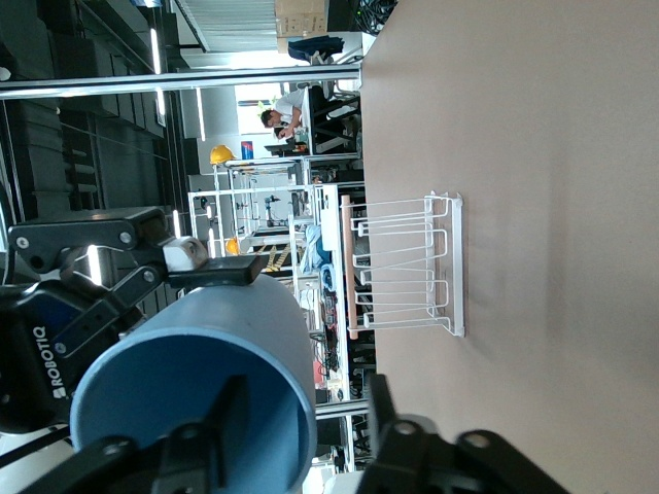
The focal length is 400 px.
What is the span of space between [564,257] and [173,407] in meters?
0.390

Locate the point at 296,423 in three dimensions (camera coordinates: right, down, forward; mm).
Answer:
(-17, 82, 186)

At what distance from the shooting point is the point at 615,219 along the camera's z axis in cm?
33.7

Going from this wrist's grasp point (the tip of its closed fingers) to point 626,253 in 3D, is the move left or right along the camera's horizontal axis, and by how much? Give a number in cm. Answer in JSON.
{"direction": "right", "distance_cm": 25.7}

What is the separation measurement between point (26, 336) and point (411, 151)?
793 mm

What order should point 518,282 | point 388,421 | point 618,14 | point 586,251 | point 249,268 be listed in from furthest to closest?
point 518,282 → point 586,251 → point 618,14 → point 249,268 → point 388,421

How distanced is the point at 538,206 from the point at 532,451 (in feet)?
1.006

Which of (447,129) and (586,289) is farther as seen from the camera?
(447,129)

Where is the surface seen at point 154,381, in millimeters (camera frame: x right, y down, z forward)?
(-83, 62, 185)

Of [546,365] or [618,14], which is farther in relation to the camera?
[546,365]

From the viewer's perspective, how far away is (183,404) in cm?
19.3

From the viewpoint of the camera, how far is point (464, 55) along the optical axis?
0.588 m

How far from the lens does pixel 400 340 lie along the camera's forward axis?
1152mm

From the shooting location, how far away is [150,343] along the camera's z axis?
7.27 inches

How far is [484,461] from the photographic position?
0.320ft

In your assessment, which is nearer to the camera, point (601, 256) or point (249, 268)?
point (249, 268)

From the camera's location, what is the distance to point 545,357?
454 millimetres

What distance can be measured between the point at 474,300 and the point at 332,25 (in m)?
0.978

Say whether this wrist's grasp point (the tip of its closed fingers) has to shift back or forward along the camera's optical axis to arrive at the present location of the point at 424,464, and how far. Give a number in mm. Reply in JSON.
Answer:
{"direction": "back", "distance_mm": 60}

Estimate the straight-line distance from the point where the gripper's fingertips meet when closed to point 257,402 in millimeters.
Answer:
47

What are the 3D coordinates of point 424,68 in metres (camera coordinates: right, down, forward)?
(0.178, -0.347, 0.763)

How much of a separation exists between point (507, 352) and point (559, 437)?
123mm

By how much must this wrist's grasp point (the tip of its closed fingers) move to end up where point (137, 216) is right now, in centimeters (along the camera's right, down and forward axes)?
(-10.1, -7.8, 6.5)

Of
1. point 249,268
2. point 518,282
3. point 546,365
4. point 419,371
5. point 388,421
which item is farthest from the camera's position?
point 419,371

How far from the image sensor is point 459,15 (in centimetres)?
59.3

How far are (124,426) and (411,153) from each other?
820mm

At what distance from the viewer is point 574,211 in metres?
0.388
